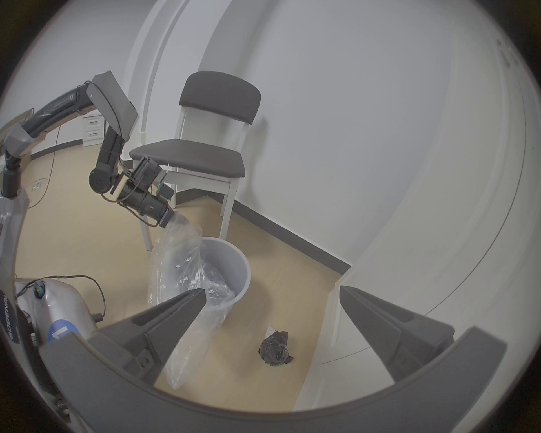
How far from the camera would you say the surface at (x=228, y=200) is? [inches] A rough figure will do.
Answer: 19 inches
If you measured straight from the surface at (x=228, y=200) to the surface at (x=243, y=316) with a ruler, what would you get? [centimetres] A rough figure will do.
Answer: 43 centimetres
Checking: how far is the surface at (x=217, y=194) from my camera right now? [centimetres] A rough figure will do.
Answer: 105 centimetres
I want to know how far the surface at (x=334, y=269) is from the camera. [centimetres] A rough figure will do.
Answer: 85 centimetres
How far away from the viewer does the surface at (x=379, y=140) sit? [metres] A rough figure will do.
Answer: 0.53 metres
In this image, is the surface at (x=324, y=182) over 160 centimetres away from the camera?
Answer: no
